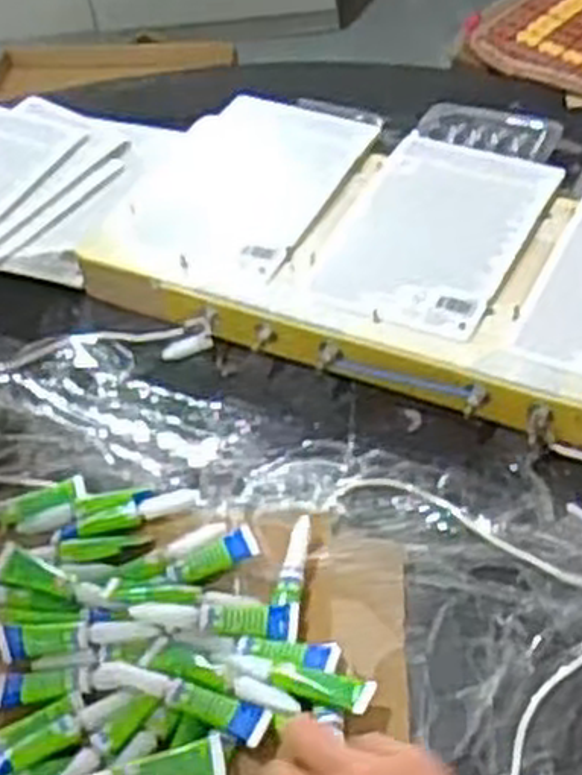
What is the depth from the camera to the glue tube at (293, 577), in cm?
57.8
